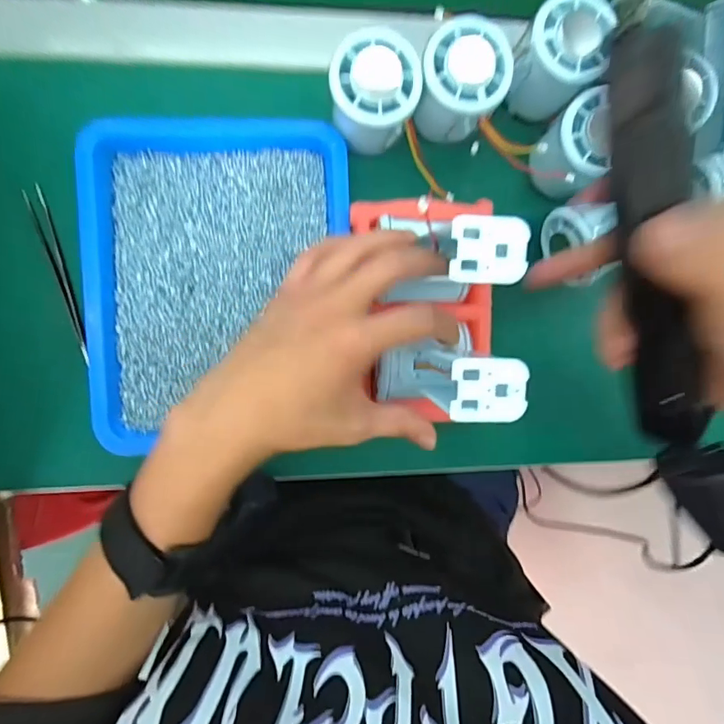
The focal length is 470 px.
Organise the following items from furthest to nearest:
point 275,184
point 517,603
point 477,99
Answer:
point 517,603
point 275,184
point 477,99

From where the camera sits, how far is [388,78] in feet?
0.941

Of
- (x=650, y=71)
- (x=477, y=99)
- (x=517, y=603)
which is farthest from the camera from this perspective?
(x=517, y=603)

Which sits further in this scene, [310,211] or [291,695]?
[310,211]

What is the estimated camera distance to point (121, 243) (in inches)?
12.62

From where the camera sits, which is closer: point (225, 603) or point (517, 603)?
point (225, 603)

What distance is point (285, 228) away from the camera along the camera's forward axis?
334 millimetres

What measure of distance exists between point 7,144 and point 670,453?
1.555ft

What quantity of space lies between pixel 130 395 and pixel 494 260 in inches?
10.06

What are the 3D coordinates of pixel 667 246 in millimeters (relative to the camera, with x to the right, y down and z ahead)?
(114, -43, 176)

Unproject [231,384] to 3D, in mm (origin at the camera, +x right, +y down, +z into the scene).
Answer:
(-65, 11, 236)

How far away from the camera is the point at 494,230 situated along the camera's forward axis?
0.191 metres

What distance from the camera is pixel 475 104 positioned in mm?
297

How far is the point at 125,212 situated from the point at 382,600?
0.311 meters

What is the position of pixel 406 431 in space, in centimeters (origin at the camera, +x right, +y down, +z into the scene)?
(2.4, 3.8, 25.7)

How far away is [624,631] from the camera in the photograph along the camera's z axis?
0.624 m

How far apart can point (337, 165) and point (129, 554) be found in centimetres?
26.2

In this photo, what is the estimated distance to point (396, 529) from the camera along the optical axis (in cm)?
38.6

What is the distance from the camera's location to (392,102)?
29.1 centimetres

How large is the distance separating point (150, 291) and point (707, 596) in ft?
2.222

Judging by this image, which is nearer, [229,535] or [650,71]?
[650,71]

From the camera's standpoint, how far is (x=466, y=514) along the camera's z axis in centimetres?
42.2
